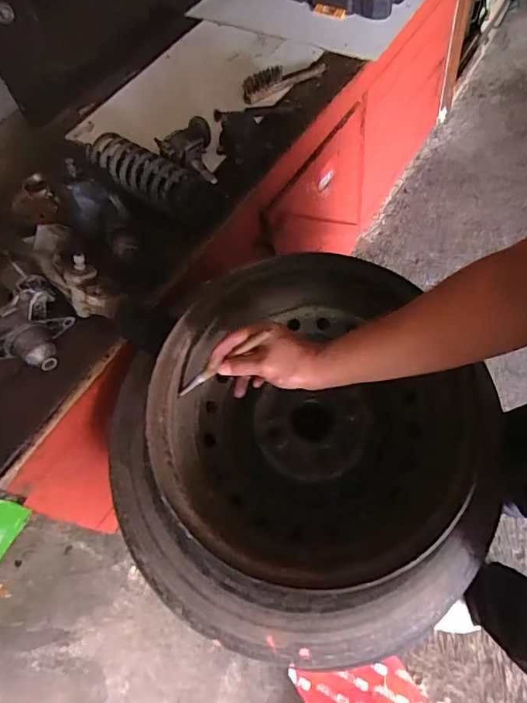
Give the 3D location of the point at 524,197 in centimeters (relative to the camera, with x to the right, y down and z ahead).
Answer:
(94.3, -56.4, 156.8)

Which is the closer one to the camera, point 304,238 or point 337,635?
point 337,635

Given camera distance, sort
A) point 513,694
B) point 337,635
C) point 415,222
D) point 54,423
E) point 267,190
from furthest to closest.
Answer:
point 415,222, point 513,694, point 267,190, point 54,423, point 337,635

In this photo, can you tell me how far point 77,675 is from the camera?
4.211 ft

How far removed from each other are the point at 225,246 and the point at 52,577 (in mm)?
932

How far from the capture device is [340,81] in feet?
3.264

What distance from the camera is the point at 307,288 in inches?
25.50

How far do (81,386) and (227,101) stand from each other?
75.3cm

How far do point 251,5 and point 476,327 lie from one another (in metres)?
1.159

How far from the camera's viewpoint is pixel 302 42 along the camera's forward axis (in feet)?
3.427

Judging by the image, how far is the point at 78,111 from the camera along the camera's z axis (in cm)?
108.4

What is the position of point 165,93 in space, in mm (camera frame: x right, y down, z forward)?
(-222, -604, 1051)

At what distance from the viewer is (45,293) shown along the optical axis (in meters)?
0.753

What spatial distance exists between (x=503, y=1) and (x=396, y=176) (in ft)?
3.478

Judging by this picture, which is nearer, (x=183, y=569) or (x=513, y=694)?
(x=183, y=569)

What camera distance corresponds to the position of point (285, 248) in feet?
3.622

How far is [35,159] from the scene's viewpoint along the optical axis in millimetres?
1128

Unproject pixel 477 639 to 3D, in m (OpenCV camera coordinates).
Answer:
(0.482, 0.622, 1.102)

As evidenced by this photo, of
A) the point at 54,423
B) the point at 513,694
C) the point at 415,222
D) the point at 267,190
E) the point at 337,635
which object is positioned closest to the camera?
the point at 337,635

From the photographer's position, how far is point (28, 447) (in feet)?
2.425

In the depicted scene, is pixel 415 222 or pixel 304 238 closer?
pixel 304 238

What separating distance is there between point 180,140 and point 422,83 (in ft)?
3.317

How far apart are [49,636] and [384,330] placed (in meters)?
1.241
